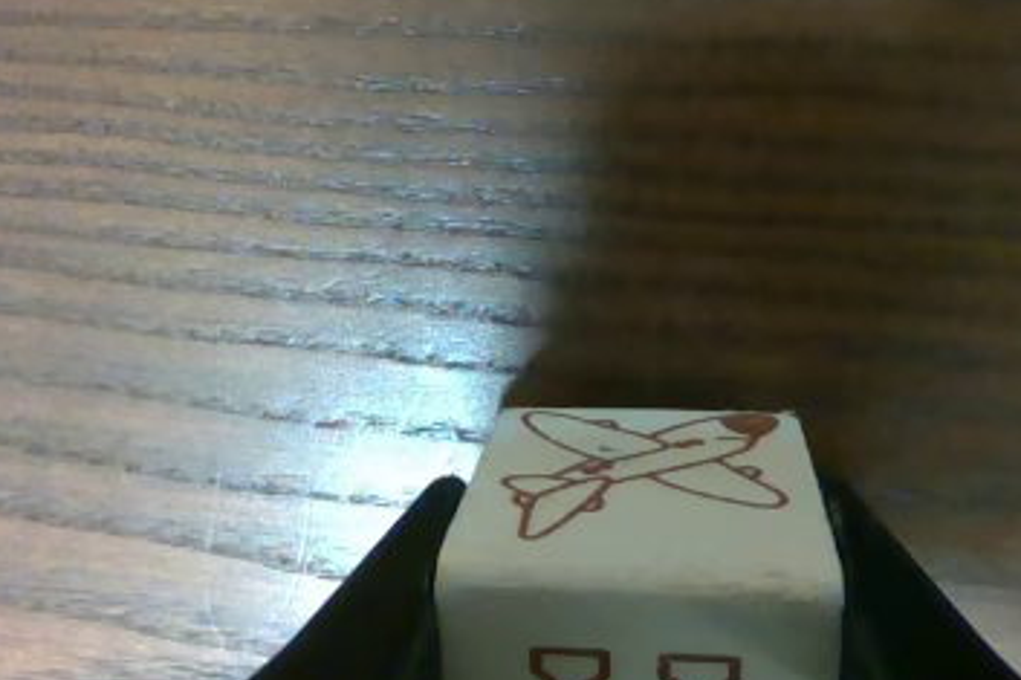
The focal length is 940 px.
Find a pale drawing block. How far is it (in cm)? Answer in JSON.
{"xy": [637, 580], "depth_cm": 7.0}
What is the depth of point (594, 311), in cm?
10.1
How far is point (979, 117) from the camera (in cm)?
9.4
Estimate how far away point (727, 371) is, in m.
0.100
